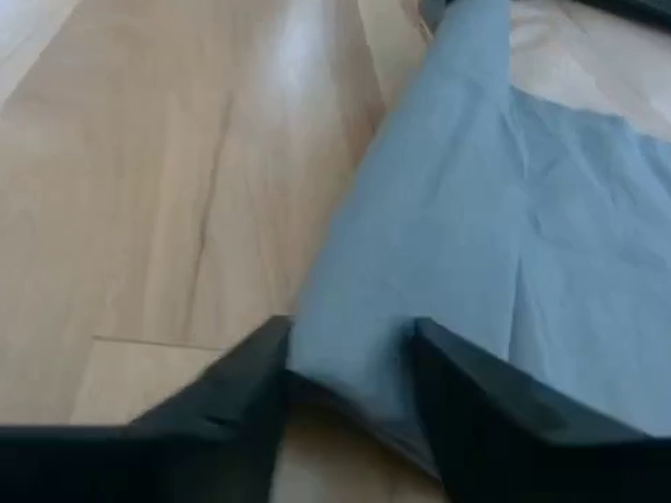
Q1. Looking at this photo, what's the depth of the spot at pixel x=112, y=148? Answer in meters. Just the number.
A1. 0.134

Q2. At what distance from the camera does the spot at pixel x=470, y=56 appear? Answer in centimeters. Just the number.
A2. 21.2

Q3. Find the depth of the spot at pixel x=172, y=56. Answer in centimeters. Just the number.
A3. 17.6

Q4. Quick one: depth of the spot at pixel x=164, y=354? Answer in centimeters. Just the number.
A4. 10.2

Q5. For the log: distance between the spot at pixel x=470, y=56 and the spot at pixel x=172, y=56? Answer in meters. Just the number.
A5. 0.132

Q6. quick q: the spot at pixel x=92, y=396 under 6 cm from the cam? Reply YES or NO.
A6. NO

